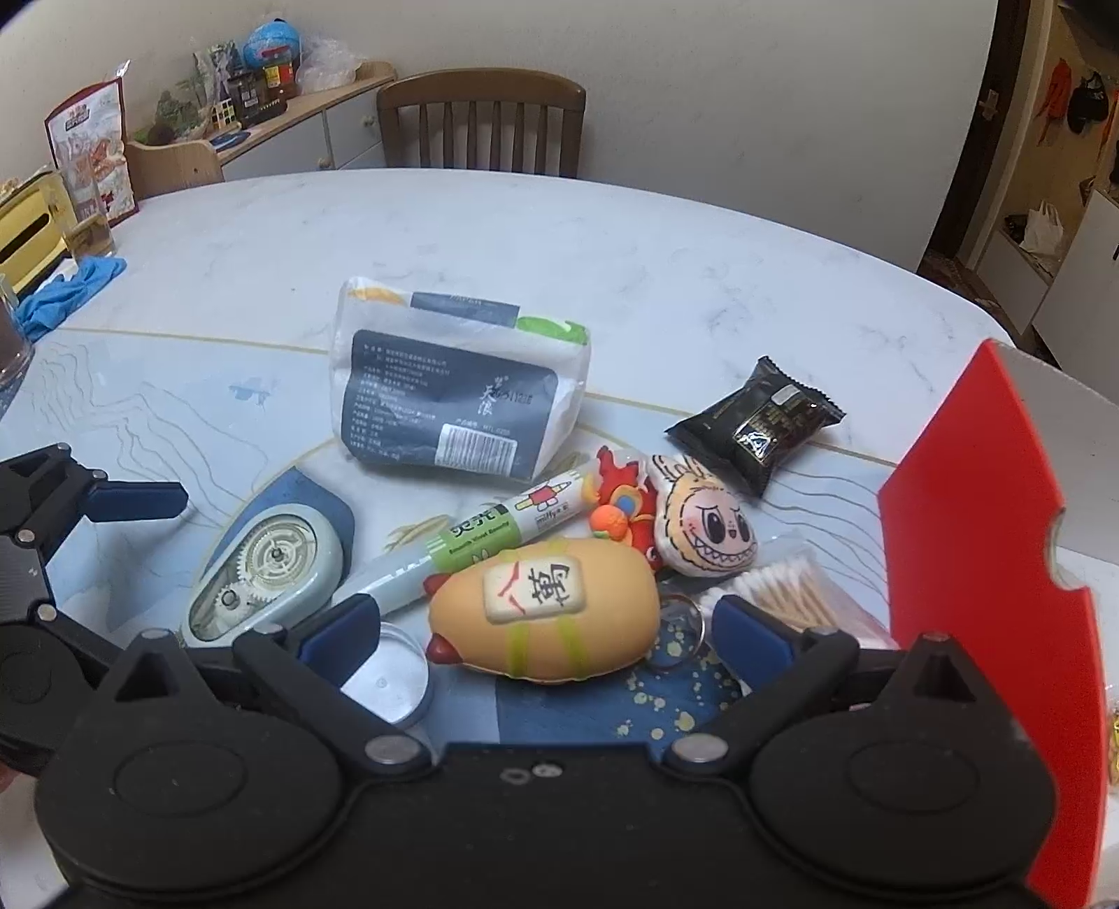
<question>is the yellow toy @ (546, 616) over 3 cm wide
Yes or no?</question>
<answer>yes</answer>
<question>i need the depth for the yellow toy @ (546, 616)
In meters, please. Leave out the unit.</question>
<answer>0.149</answer>
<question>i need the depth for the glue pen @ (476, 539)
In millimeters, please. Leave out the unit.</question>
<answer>197</answer>
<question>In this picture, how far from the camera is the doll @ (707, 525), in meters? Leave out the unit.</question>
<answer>0.183</answer>
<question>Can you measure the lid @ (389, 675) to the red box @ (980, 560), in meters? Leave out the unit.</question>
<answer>0.221</answer>
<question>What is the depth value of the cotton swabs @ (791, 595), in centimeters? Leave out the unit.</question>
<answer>17.3</answer>
